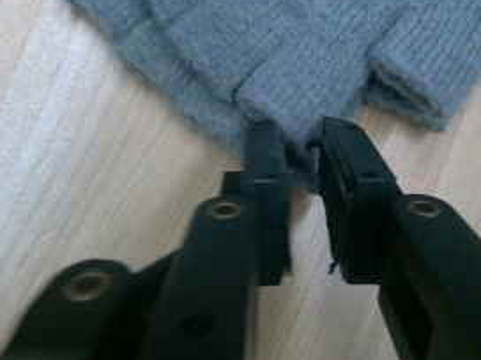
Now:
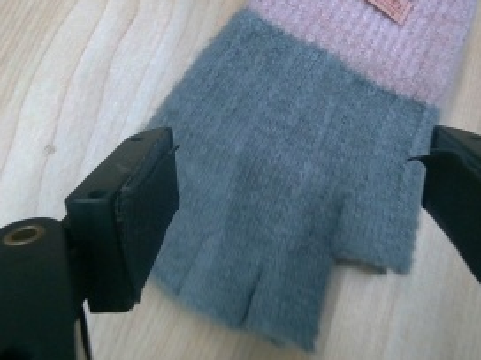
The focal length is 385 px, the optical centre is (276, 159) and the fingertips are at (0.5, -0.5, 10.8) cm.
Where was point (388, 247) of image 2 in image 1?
[436, 79]
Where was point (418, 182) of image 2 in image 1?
out of view
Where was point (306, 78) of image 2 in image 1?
out of view
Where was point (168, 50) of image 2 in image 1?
out of view
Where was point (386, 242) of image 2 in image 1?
[437, 74]
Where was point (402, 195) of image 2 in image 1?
[475, 37]
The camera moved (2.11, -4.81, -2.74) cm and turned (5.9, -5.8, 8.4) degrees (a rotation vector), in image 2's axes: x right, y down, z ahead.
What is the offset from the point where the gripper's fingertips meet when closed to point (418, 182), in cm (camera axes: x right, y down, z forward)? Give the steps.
Match in image 1: out of view, so can't triangulate
Estimated depth ~ 15.4 cm
Right of the camera = (x - centre x) * depth / focal length = (418 - 276) * 15.4 / 385 = 5.7 cm
Down from the camera = (y - centre y) * depth / focal length = (182 - 159) * 15.4 / 385 = 0.9 cm
From the fingertips = (right, down, depth) - fingertips = (5.7, 0.9, 15.4) - (0.5, -0.5, 10.8) = (5.2, 1.4, 4.6) cm
Between the fingers? no
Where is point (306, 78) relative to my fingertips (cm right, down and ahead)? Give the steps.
Match in image 1: out of view, so can't triangulate
Estimated depth ~ 16.4 cm
Right of the camera = (x - centre x) * depth / focal length = (306 - 276) * 16.4 / 385 = 1.3 cm
Down from the camera = (y - centre y) * depth / focal length = (78 - 159) * 16.4 / 385 = -3.5 cm
From the fingertips = (right, down, depth) - fingertips = (1.3, -3.5, 16.4) - (0.5, -0.5, 10.8) = (0.8, -3.0, 5.6) cm
Between the fingers? no
